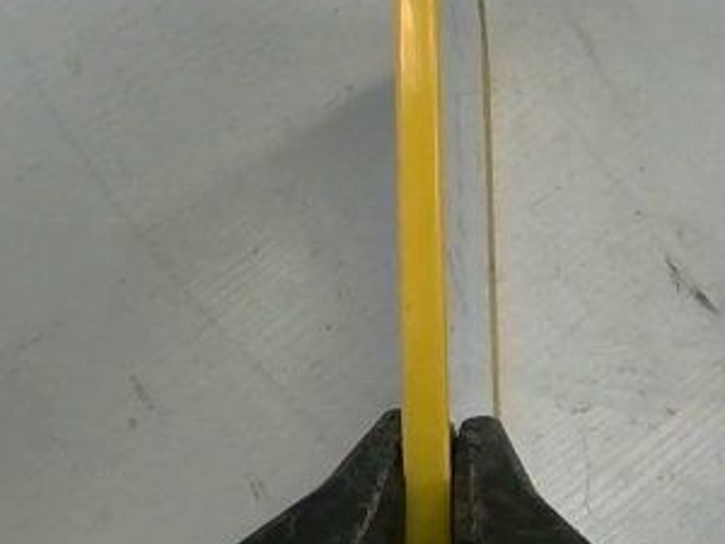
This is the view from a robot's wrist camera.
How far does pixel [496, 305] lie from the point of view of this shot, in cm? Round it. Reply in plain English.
Pixel [496, 305] lies at roughly 33cm from the camera.

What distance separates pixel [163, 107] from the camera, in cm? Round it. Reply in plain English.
Relative to the camera, pixel [163, 107] sits at a depth of 33cm.

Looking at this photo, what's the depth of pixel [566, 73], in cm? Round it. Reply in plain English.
Pixel [566, 73] is at a depth of 34cm.

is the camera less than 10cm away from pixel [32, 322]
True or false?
false

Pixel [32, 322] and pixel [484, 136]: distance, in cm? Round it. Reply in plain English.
The real-world distance between pixel [32, 322] and pixel [484, 136] is approximately 16cm.

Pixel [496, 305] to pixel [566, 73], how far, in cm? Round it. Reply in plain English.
Between pixel [496, 305] and pixel [566, 73], the distance is 9cm.

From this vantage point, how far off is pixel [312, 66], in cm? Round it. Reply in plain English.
Pixel [312, 66] has a depth from the camera of 33cm.

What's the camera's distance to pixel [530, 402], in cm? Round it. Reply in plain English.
From the lens, pixel [530, 402] is about 32cm away.

